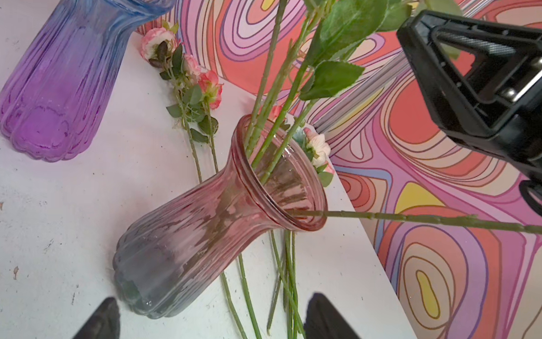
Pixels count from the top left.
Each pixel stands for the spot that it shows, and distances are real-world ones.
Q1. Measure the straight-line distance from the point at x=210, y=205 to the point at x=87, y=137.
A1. 17.8 centimetres

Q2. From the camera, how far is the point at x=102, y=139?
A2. 38.4 centimetres

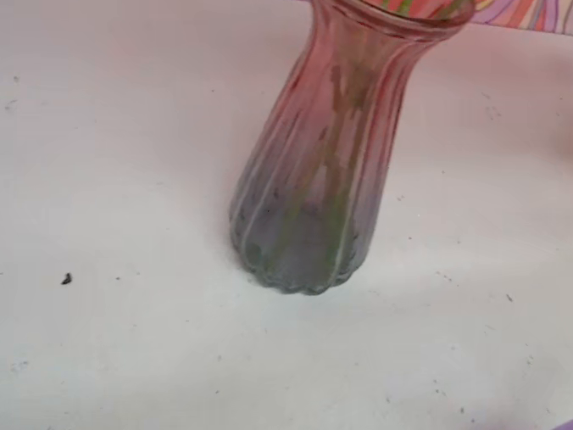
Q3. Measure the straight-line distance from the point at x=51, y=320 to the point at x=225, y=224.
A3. 12.6 centimetres

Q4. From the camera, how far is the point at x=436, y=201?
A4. 50.6 centimetres

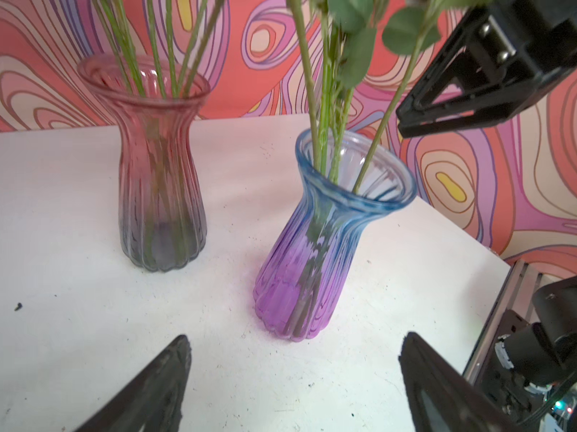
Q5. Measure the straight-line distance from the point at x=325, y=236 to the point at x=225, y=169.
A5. 36.9 centimetres

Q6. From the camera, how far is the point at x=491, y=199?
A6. 56.7 centimetres

